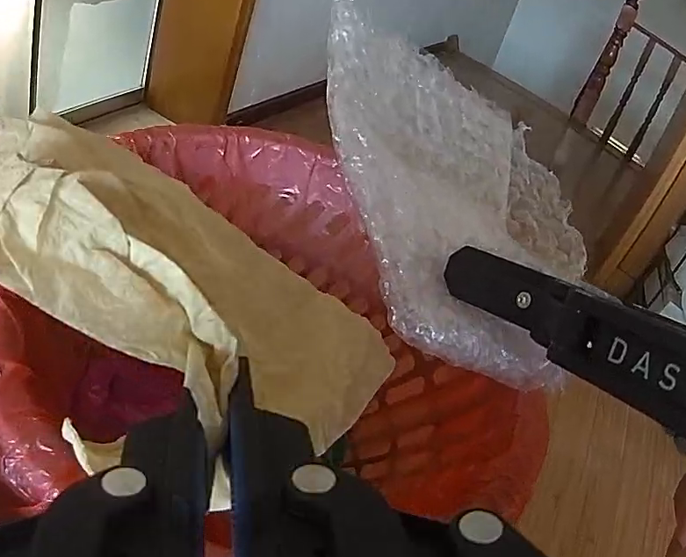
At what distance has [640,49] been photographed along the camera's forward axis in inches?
132.22

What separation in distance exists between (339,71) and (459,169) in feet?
0.209

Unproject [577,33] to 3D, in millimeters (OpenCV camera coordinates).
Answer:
(2259, -2114, 4243)

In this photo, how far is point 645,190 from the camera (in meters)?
1.742

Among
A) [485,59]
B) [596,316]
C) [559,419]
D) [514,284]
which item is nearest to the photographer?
[596,316]

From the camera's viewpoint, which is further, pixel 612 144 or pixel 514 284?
pixel 612 144

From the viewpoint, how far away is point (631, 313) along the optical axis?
0.370 feet

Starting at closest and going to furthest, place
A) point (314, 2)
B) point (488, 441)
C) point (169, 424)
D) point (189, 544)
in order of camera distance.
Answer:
1. point (189, 544)
2. point (169, 424)
3. point (488, 441)
4. point (314, 2)

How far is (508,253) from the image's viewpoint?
210 millimetres

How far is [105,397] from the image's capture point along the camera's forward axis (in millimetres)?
333

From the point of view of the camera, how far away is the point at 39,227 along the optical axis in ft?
0.350

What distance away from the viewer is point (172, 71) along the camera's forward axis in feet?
5.078

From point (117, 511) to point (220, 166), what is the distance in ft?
0.956

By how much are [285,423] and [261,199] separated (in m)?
0.278

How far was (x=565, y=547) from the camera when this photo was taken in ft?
3.399

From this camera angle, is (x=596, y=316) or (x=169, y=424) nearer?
(x=169, y=424)

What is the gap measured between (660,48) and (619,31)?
708mm

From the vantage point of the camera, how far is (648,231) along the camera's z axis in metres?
1.692

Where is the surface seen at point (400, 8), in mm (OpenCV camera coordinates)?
(340, -1297, 2410)

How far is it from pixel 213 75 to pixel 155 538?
160.0 centimetres

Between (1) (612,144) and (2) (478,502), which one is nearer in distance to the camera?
(2) (478,502)

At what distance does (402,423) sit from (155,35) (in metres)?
1.562

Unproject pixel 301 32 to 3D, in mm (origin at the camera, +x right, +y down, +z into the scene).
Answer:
(-115, -859, 1755)
